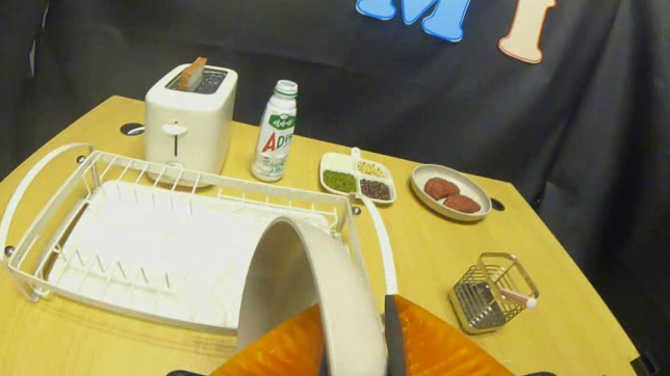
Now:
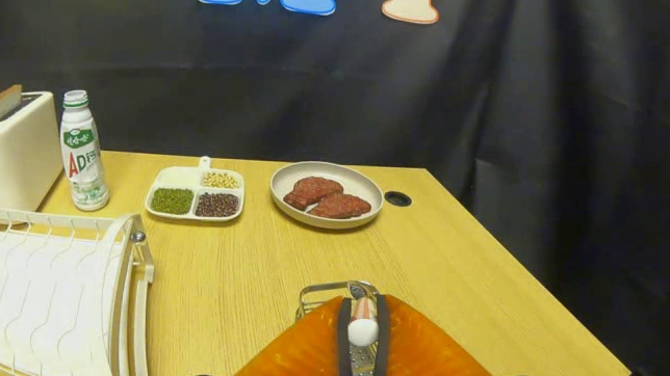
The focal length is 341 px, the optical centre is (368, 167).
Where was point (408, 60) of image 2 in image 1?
[511, 91]
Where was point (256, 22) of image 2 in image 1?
[399, 38]
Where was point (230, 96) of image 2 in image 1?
[366, 97]
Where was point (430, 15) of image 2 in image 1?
[535, 55]
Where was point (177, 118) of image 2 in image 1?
[315, 109]
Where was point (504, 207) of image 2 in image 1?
[560, 224]
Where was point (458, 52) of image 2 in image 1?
[551, 90]
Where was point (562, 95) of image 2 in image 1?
[626, 139]
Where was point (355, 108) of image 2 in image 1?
[462, 124]
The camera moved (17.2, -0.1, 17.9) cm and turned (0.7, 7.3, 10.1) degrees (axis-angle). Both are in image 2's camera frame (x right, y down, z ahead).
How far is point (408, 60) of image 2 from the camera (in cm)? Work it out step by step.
In image 1: (511, 91)
Lens distortion: too large to triangulate
Depth by eye ≈ 90.7 cm
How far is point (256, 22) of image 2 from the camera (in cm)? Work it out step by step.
In image 1: (399, 38)
Lens distortion: too large to triangulate
Depth by eye ≈ 71.8 cm
